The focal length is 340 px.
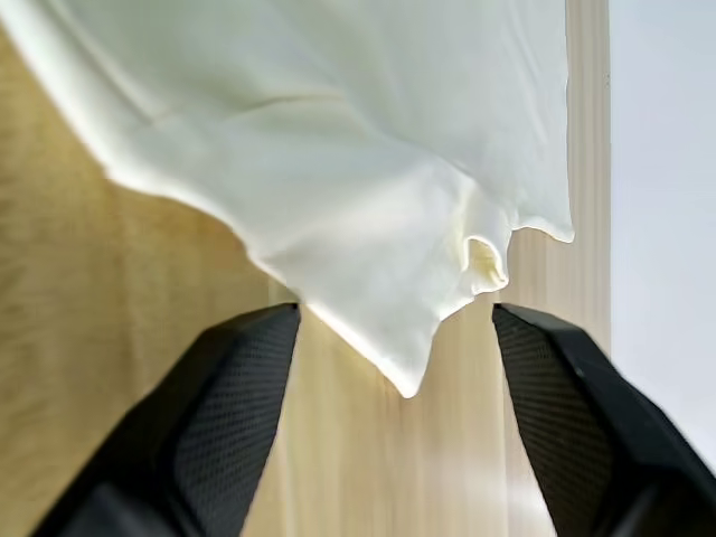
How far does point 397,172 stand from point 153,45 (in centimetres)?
8.6

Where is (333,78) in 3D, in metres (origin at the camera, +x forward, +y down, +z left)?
(0.126, -0.077, 0.012)

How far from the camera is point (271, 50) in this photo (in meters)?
0.10

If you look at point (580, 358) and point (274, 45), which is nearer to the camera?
point (580, 358)

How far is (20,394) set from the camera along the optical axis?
0.241ft

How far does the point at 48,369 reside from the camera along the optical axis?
76 millimetres

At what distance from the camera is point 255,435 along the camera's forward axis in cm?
7.4

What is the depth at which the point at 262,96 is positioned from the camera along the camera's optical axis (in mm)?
104

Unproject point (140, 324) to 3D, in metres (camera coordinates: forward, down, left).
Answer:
(0.085, 0.010, 0.056)

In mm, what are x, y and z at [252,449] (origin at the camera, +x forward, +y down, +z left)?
(73, 35, 24)

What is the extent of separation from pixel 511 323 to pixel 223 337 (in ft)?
0.23

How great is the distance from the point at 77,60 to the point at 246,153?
0.04 meters

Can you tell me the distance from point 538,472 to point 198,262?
9.9cm

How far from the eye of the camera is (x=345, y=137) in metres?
0.13

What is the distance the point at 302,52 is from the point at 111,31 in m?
0.06

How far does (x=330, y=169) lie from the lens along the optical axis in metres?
0.12

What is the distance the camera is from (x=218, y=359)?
0.06 metres

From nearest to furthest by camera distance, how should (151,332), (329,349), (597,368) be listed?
(597,368) → (151,332) → (329,349)

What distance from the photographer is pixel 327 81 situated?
12.3 centimetres

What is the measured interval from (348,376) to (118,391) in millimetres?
76

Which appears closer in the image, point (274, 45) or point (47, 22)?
point (47, 22)

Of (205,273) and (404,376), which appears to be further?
(404,376)

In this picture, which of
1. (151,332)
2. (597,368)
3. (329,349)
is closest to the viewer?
(597,368)
